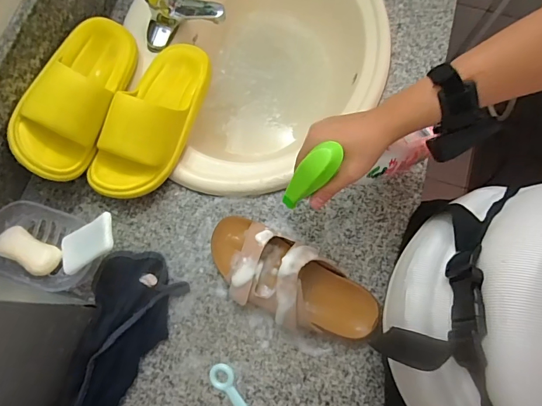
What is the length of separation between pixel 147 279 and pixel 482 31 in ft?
3.816

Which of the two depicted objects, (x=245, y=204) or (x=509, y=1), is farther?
(x=509, y=1)

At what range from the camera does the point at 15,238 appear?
21.17 inches

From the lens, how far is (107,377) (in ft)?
1.710

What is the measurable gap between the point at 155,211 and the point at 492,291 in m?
0.457

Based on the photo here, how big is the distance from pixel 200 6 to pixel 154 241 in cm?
39.0

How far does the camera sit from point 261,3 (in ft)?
2.600

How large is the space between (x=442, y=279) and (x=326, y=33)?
55.8 cm

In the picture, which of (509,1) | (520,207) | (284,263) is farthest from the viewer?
(509,1)

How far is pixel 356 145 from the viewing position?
0.430m

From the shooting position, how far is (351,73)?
0.701 m

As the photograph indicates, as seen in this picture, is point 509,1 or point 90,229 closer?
point 90,229

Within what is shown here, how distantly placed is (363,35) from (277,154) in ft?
0.851

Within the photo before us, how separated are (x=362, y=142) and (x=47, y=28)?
18.71 inches

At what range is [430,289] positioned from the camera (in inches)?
15.23

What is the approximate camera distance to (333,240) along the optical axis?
0.586m

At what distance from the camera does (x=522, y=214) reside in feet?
1.158

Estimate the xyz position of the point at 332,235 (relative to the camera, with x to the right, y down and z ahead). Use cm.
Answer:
(9.1, 4.8, 58.8)

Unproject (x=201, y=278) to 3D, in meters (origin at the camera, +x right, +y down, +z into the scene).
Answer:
(-0.100, 0.109, 0.569)

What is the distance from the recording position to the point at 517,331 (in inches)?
11.74

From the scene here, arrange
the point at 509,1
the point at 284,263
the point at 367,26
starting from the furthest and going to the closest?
the point at 509,1
the point at 367,26
the point at 284,263

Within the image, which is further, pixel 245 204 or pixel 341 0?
pixel 341 0

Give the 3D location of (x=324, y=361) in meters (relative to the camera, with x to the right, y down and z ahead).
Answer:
(0.073, 0.217, 0.539)
